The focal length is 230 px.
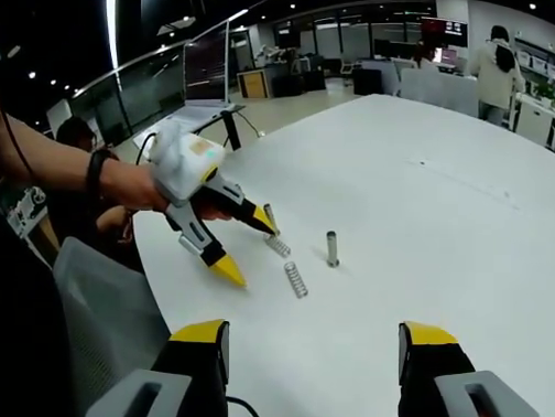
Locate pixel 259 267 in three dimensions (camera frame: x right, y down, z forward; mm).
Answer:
(-28, 86, 334)

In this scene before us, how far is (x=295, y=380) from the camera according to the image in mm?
198

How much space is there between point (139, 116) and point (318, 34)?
4834mm

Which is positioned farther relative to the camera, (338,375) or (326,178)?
(326,178)

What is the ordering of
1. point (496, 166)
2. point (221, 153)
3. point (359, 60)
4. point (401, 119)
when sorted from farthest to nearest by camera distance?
point (359, 60), point (401, 119), point (496, 166), point (221, 153)

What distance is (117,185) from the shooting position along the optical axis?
25.0 centimetres

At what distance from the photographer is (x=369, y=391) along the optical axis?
168 mm

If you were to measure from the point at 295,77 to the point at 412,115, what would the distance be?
447.1 cm

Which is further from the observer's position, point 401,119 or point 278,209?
point 401,119

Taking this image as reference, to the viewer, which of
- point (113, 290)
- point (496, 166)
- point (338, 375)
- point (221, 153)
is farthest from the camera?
point (496, 166)

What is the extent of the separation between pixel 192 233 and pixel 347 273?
204mm

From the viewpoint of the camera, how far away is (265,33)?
477.7 cm

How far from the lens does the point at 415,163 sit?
46.2cm

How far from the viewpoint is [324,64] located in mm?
4834

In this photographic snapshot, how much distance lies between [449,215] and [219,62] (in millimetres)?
631

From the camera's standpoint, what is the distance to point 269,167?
1.876ft

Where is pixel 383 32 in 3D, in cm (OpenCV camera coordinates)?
(220.9, -409.7, 378.2)

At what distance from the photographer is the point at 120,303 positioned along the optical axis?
0.28 metres

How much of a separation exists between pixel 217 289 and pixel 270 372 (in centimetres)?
14.5

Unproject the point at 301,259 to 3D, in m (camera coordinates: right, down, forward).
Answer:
(0.033, 0.074, 0.328)

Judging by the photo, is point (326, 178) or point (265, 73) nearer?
point (326, 178)

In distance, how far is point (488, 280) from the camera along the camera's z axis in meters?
0.21

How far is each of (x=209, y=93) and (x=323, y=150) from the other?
372 millimetres
